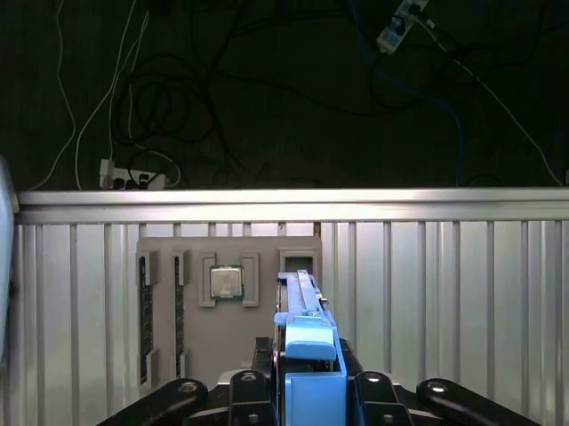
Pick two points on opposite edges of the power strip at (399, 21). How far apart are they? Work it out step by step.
True size: about 7.5 cm
Edges: (392, 17), (410, 29)
Size in pixels = sqrt((410 - 392)^2 + (29 - 17)^2) = 22 px
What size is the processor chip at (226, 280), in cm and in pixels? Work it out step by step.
True size: about 3.4 cm
Edges: (226, 266), (226, 297)
Size in pixels = 297 - 266 = 31 px
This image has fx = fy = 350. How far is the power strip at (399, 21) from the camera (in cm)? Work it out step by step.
Depth = focal length * true size / size in pixels = 350 * 7.5 / 22 = 119.3 cm
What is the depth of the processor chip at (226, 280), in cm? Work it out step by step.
Depth = focal length * true size / size in pixels = 350 * 3.4 / 31 = 38.4 cm
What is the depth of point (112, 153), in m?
1.242
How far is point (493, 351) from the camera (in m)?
0.404
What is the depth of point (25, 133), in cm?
124.1
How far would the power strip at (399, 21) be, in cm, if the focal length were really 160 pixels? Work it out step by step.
Depth = focal length * true size / size in pixels = 160 * 7.5 / 22 = 54.5 cm
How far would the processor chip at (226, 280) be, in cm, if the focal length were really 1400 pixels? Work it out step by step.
Depth = focal length * true size / size in pixels = 1400 * 3.4 / 31 = 153.5 cm
